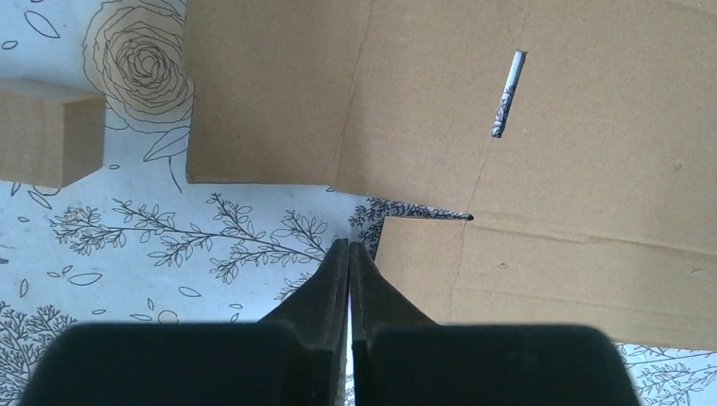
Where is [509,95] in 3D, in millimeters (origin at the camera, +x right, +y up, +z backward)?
(54, 38, -144)

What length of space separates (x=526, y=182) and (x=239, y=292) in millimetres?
117

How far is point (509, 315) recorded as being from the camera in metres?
0.173

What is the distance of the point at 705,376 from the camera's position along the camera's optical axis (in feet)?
0.669

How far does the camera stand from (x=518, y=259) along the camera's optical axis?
0.544 feet

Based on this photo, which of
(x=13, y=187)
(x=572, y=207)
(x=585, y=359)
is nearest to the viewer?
(x=585, y=359)

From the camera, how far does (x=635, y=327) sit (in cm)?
18.6

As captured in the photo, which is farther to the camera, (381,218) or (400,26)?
(381,218)

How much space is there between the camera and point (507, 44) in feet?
0.455

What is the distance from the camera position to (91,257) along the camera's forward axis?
143 millimetres

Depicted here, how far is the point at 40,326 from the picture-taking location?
149mm

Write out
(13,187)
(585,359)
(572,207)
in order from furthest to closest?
(572,207) > (13,187) > (585,359)

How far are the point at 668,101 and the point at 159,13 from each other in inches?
7.17

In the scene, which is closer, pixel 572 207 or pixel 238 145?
pixel 238 145

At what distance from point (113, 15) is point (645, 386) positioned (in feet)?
0.897

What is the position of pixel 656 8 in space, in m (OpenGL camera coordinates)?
(0.106, 0.069, -0.142)

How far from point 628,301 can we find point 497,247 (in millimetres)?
72

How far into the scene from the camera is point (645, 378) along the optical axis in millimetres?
199

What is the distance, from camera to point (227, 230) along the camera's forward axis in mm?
146

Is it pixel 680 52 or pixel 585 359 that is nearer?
pixel 585 359

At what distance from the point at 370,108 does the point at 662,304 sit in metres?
0.161

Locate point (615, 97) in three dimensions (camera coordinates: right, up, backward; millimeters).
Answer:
(96, 39, -150)

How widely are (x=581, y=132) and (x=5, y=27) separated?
19.2 cm
